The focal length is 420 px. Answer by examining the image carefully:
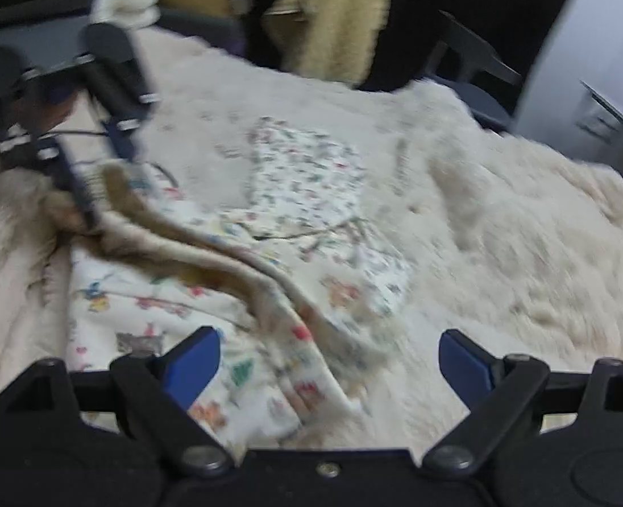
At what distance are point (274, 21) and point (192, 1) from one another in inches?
15.88

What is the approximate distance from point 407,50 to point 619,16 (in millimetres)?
1542

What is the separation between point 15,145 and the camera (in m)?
0.199

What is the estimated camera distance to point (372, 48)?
1.386 m

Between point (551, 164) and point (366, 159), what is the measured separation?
2.093ft

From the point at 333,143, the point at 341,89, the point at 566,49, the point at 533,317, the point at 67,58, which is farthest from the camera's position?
the point at 566,49

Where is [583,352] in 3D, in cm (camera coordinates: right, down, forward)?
(39.7, 15.0, 51.5)

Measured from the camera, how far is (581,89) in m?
2.117

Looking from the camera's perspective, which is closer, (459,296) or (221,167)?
(459,296)

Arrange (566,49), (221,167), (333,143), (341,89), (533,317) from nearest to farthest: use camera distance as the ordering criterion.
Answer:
(533,317), (221,167), (333,143), (341,89), (566,49)

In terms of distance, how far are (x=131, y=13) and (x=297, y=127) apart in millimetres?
480

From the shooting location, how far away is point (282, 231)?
566mm

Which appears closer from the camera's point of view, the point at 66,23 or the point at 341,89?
the point at 66,23

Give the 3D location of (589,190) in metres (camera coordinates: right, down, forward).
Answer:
(0.818, -0.180, 1.040)

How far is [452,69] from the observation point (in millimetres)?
1717

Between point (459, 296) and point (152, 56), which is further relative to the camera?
point (152, 56)

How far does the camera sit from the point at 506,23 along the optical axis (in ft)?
6.009

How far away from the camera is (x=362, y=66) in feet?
4.639

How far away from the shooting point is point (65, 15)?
0.231 m

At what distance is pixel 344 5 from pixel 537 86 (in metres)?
1.516

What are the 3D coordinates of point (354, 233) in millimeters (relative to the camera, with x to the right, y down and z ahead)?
(61, -28, 601)

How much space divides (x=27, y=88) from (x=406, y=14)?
1873 mm

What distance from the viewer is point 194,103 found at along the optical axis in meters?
0.735
